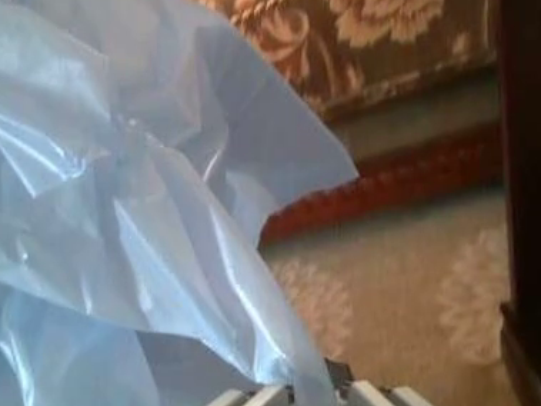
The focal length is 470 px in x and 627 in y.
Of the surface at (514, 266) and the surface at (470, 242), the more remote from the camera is the surface at (470, 242).
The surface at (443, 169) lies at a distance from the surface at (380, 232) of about 180 millimetres.
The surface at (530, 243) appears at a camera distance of 596 millimetres.
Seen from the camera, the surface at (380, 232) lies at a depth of 1053 millimetres.
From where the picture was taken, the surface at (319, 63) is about 840 millimetres away.
